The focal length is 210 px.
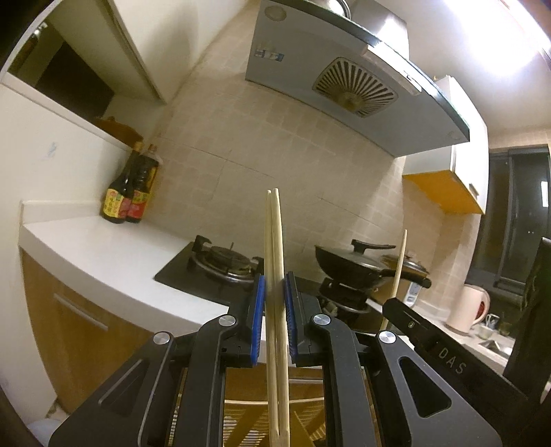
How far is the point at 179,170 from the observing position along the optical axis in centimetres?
80.2

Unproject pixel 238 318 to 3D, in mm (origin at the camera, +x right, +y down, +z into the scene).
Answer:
(-15, 37, 81)

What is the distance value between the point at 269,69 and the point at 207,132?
1.261ft

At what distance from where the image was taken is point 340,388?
0.045 metres

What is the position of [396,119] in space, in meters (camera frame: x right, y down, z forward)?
(0.534, -0.479, 0.726)

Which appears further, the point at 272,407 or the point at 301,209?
the point at 301,209

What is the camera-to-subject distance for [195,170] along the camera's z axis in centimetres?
81.7

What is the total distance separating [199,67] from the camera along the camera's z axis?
2.478ft

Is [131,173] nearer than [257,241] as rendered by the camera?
Yes

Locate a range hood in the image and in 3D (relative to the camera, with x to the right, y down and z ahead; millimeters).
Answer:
[344, 86], at (277, -565, 671)

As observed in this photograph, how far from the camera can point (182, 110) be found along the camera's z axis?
770mm

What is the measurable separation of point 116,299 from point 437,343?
0.387 metres

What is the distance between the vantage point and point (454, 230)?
3.488 feet

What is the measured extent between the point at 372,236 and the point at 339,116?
0.634m

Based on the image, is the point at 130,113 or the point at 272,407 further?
the point at 130,113

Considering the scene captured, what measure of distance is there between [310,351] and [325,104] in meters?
1.029

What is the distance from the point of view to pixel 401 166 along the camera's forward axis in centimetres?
103.8

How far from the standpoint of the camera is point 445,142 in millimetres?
649

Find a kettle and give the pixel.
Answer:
(472, 308)
